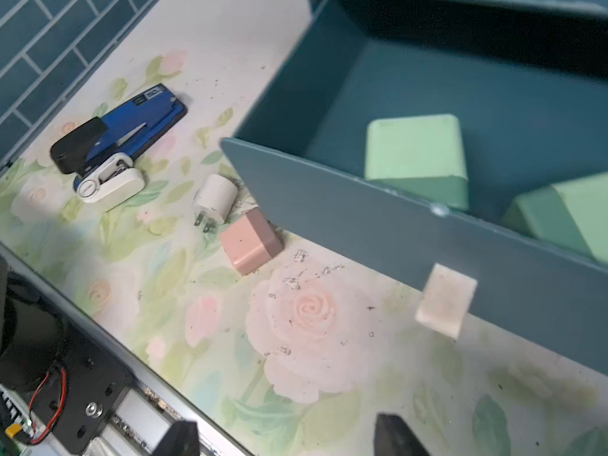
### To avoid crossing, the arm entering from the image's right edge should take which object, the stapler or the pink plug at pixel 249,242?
the pink plug

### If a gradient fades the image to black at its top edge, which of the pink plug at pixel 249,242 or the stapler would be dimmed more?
the stapler

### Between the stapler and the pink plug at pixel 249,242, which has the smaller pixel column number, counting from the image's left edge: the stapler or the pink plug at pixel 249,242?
the stapler

